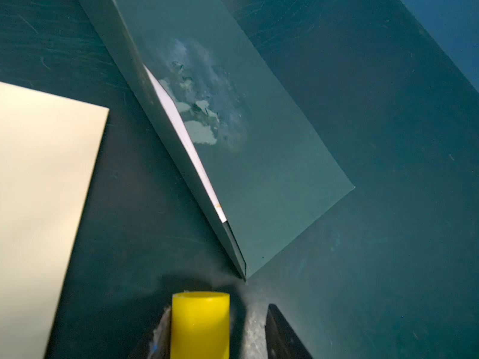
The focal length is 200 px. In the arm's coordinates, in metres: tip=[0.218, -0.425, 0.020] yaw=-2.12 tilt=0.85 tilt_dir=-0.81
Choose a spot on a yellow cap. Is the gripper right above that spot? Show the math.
Yellow cap: pixel (200, 322)
Spot straight below the gripper: (220, 305)
Error right in the image ≈ -0.011 m
Error up in the image ≈ -0.005 m
Image right, in the arm's axes = (cos(yaw), sin(yaw)) = (cos(-2.12), sin(-2.12)) = (-0.522, -0.853)
Image up, in the arm's axes = (-sin(yaw), cos(yaw)) = (0.853, -0.522)
Move = error right * image right + error up * image up = -0.011 * (-0.522, -0.853) + (-0.005) * (0.853, -0.522) = (0.001, 0.012) m
Goal = tip + move = (0.218, -0.425) + (0.001, 0.012) = (0.219, -0.413) m
Length of the move = sqrt(0.001^2 + 0.012^2) = 0.012 m
Lined up (within 0.02 m)? 0.012 < 0.02, so yes
